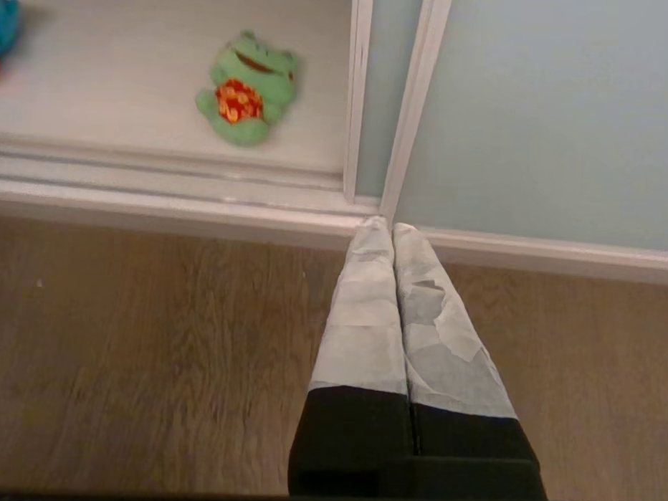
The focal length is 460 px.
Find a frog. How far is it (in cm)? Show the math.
Pixel: (252, 72)
Endpoints: (222, 137), (273, 46)
Size in pixels = sqrt((273 - 222)**2 + (137 - 46)**2) = 104 px
True size ~ 16.2 cm
Depth = focal length * true size / size in pixels = 460 * 16.2 / 104 = 71.7 cm
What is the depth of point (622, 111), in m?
0.438
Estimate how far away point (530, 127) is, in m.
0.466
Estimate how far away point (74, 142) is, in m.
0.716
